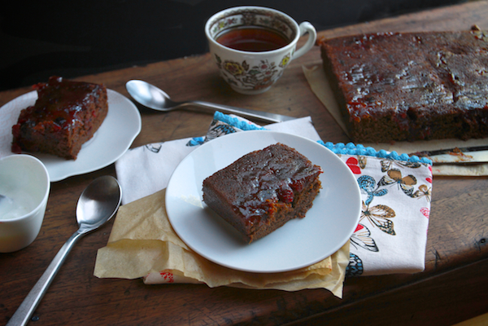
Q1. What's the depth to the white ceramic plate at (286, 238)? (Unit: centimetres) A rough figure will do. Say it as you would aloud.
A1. Thirty-four centimetres

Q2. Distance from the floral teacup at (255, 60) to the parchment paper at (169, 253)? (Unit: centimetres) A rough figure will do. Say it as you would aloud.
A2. Twenty-three centimetres

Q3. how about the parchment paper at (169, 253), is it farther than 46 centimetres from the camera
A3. No

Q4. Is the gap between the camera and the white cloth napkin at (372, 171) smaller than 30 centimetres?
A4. No

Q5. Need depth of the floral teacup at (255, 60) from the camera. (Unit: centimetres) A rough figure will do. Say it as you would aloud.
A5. Forty-seven centimetres

